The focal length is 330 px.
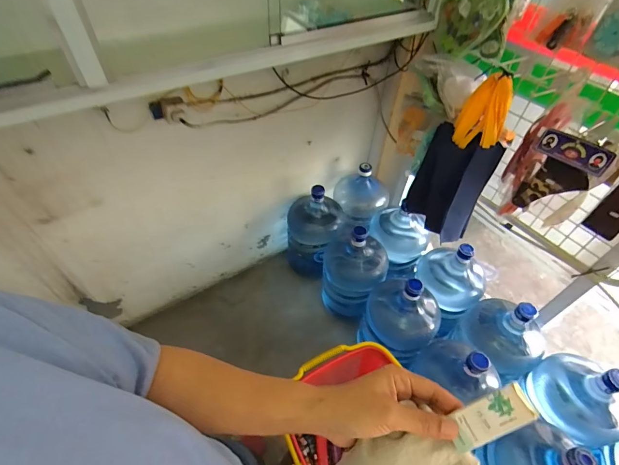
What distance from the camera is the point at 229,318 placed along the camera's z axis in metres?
1.713

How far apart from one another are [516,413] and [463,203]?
0.856m

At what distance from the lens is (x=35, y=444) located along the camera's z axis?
0.176 meters

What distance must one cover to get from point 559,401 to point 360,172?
1.139 metres

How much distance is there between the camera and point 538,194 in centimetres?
92.4

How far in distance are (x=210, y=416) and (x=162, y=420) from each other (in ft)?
0.318

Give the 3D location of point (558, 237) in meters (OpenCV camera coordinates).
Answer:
(0.817, 0.015, 1.085)

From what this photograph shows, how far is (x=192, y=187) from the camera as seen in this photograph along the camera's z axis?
1200mm

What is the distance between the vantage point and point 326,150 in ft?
5.127

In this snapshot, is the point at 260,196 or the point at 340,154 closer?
the point at 260,196

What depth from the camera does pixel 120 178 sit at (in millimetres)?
1037

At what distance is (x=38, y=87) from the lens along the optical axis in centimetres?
58.0

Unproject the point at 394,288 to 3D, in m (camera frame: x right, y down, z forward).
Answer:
(0.337, 0.224, 1.327)

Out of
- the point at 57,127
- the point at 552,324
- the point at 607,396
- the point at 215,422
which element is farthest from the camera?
the point at 552,324

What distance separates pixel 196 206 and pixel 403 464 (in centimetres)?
115.0

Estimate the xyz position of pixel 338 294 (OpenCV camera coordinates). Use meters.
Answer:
(0.133, 0.284, 1.524)

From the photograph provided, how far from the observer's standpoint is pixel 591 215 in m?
0.954

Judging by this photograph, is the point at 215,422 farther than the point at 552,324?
No

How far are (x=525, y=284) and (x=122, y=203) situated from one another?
6.532ft

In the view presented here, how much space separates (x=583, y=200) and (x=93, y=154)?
4.496ft

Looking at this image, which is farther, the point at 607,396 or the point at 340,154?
the point at 340,154

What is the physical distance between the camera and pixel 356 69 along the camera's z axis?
4.357ft

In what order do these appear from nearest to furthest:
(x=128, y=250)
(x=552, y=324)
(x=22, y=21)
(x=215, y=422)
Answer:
(x=215, y=422) → (x=22, y=21) → (x=128, y=250) → (x=552, y=324)
